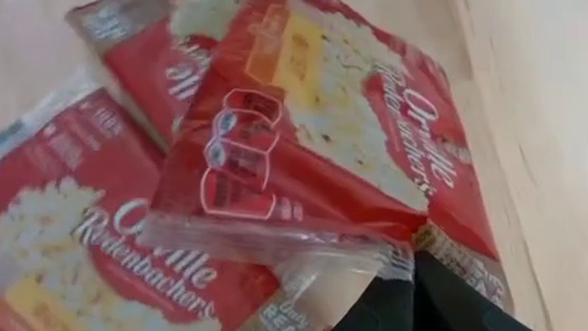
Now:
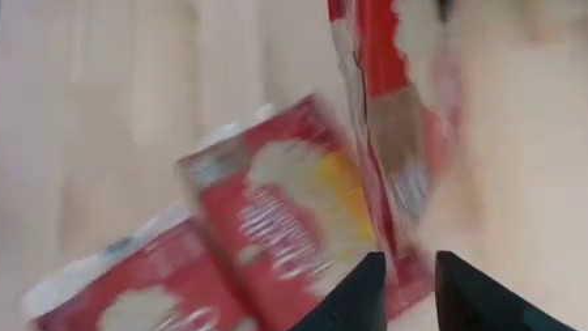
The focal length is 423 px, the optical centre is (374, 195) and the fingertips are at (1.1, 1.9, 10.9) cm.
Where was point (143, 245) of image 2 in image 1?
[37, 130]
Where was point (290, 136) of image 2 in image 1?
out of view
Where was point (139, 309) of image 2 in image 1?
[48, 209]
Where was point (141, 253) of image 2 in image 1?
[37, 140]
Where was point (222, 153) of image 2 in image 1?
[127, 1]
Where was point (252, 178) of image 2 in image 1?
[173, 30]
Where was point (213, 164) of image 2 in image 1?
[117, 14]
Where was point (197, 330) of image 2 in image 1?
[131, 228]
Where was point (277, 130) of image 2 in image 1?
out of view
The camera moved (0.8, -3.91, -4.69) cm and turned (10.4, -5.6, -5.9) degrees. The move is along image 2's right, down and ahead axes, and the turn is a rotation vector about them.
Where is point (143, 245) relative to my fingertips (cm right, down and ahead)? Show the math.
In image 1: (37, 130)
Lens distortion: small
Corrected for the turn = (37, 130) rotated by (-10.4, 5.6, 5.9) degrees = (109, 180)
Disparity in y = 180 − 245 = -65 px
Pixels from centre = 180 − 195 = -15 px
Depth = (focal length × move down − pixels from centre × move ahead) ÷ disparity = (423 × (-3.91) − (-15) × (-4.69)) ÷ (-65) = (-1653.93 − 70.35) ÷ (-65) = -1724.28 ÷ (-65) = 26.5 cm
Right of the camera = (x − centre x) × depth ÷ focal length = (143 − 374) × 26.5 ÷ 423 = -14.5 cm
Down from the camera = (y − centre y) × depth ÷ focal length = (245 − 195) × 26.5 ÷ 423 = 3.1 cm
Offset = (right, down, depth) − fingertips = (-14.5, 3.1, 26.5) − (1.1, 1.9, 10.9) = (-15.6, 1.2, 15.6) cm
Between the fingers? no
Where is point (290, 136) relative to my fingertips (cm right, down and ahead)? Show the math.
In image 1: out of view, so can't triangulate
Depth ≈ 28.4 cm
Right of the camera = (x − centre x) × depth ÷ focal length = (290 − 374) × 28.4 ÷ 423 = -5.6 cm
Down from the camera = (y − centre y) × depth ÷ focal length = (136 − 195) × 28.4 ÷ 423 = -4.0 cm
Offset = (right, down, depth) − fingertips = (-5.6, -4.0, 28.4) − (1.1, 1.9, 10.9) = (-6.7, -5.9, 17.5) cm
Between the fingers? no
